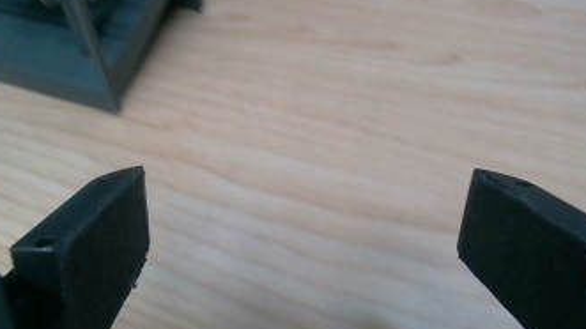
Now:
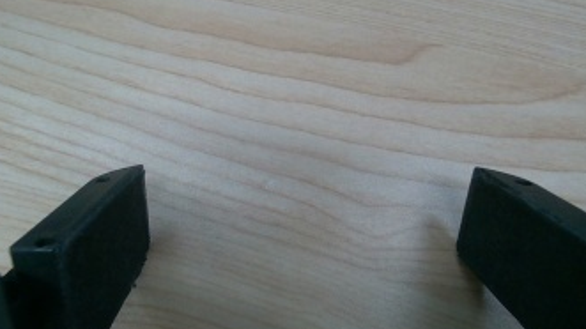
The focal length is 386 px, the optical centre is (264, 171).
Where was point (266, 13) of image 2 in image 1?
[337, 175]
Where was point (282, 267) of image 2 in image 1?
out of view
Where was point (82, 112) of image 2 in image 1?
[170, 274]
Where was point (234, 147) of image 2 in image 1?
[317, 322]
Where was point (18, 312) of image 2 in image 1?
on the gripper
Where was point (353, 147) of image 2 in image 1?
[432, 328]
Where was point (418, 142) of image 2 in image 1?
[495, 325]
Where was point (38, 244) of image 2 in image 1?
on the gripper
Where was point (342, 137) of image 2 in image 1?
[420, 315]
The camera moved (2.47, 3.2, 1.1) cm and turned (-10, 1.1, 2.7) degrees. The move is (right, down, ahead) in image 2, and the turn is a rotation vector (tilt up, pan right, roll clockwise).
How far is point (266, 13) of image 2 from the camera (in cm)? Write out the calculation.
Match in image 1: (337, 175)
Lens distortion: small
Corrected for the turn = (337, 175) rotated by (10, -1.1, -2.7) degrees = (329, 104)
Shift in y = 104 − 13 = 91 px
Pixels from centre = 104 − 171 = -67 px
Depth = (focal length × move down − pixels from centre × move ahead) / shift = (386 × 3.2 − (-67) × 1.1) / 91 = (1235.2 − (-73.7)) / 91 = 1308.9 / 91 = 14.4 cm
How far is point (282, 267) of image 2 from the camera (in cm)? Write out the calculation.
Match in image 1: out of view, so can't triangulate
Estimated depth ≈ 9.9 cm
